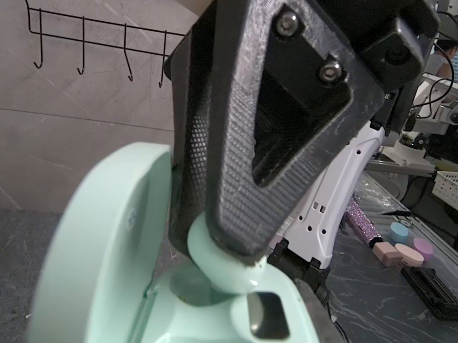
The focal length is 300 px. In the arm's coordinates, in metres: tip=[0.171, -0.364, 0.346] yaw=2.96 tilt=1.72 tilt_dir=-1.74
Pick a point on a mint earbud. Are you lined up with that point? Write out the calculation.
Mint earbud: at (215, 254)
Going straight down, the gripper lands at: (223, 308)
Gap right in the image ≈ -0.006 m
Gap up in the image ≈ -0.013 m (as if seen from straight overhead; perspective puts the point's pixel above the landing spot)
Image right, in the arm's axes = (cos(yaw), sin(yaw)) = (cos(2.96), sin(2.96)) = (-0.984, 0.181)
Image up, in the arm's axes = (-sin(yaw), cos(yaw)) = (-0.181, -0.984)
Move = gap right × image right + gap up × image up = -0.006 × (-0.984, 0.181) + (-0.013) × (-0.181, -0.984) = (0.008, 0.012) m
Goal = tip + move = (0.171, -0.364) + (0.008, 0.012) = (0.179, -0.352) m
Length of the move = √(0.008² + 0.012²) = 0.014 m
Lined up (within 0.02 m)? 0.014 < 0.02, so yes
